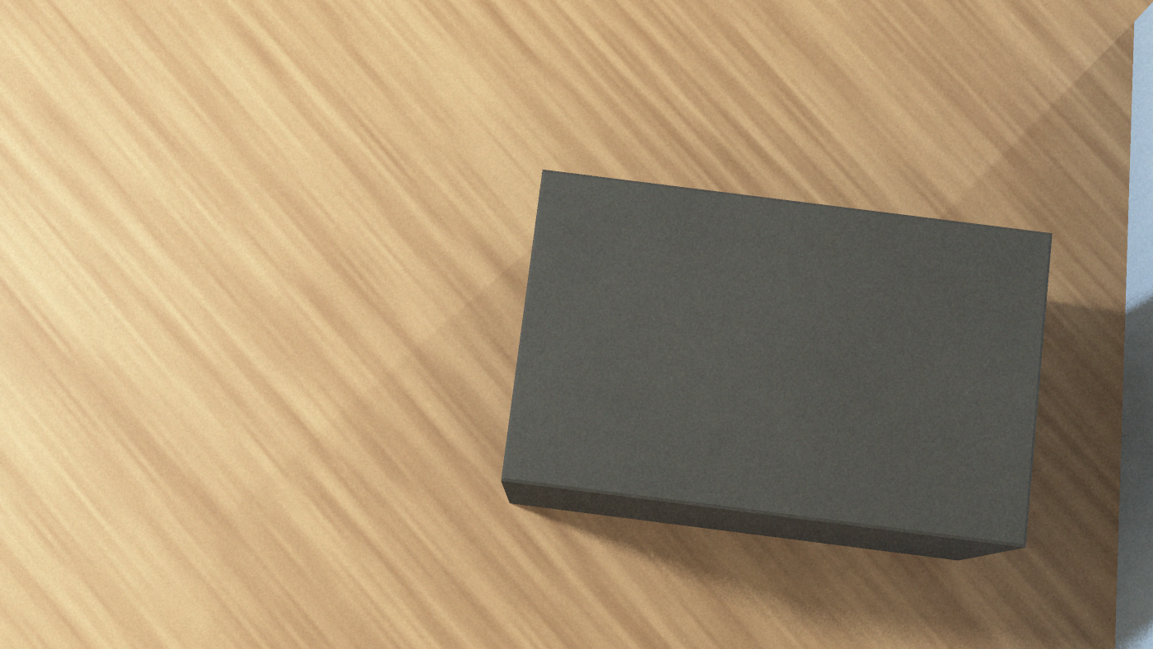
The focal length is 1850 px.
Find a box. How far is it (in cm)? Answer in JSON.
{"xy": [778, 368], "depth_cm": 48.4}
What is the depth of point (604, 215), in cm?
49.1
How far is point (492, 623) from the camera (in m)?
0.556
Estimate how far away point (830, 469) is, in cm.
48.0
